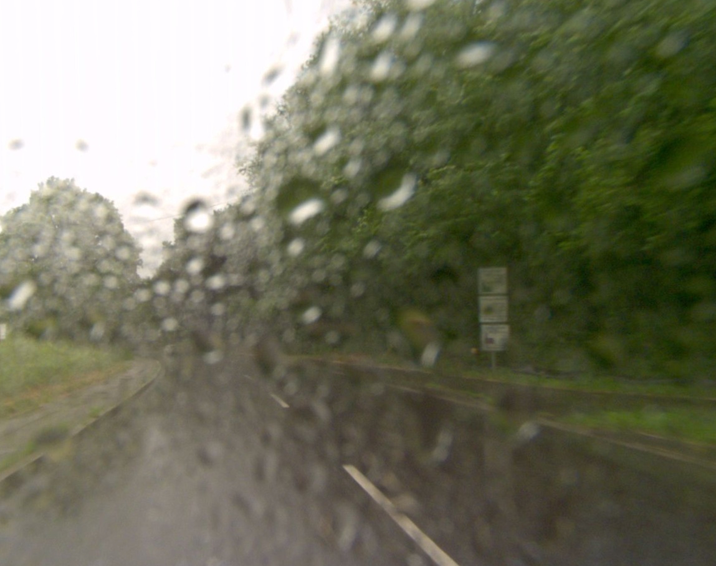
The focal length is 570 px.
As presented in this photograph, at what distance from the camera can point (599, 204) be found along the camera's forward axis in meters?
12.4

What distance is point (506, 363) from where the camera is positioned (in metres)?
18.1

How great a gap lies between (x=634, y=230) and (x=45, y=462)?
11.0 metres

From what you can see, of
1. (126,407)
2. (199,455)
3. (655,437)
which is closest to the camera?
(199,455)

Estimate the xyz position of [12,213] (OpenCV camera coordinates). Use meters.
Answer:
(-30.84, -6.58, 45.62)

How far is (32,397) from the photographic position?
12.3 metres

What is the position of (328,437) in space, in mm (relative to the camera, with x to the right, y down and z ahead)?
(-556, 2463, 9032)

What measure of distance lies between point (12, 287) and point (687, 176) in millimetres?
51842

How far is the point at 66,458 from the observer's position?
291 inches

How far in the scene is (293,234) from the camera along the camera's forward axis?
27.5 meters

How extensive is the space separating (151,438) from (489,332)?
1088 cm

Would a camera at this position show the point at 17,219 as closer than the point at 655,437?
No

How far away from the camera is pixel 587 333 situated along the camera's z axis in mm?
20121

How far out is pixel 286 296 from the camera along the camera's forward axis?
1474 inches

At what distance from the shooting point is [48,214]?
47.0 m

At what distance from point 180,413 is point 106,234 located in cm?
4734

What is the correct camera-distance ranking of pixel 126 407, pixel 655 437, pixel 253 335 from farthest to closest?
pixel 253 335 > pixel 126 407 > pixel 655 437

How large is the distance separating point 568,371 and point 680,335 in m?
2.47

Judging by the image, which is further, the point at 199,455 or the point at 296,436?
the point at 296,436

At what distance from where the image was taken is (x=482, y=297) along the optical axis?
681 inches

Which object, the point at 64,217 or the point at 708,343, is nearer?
the point at 708,343

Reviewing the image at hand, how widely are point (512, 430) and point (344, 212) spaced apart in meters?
10.4

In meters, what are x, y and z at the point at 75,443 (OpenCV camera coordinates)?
(-4.41, 2.47, 7.89)
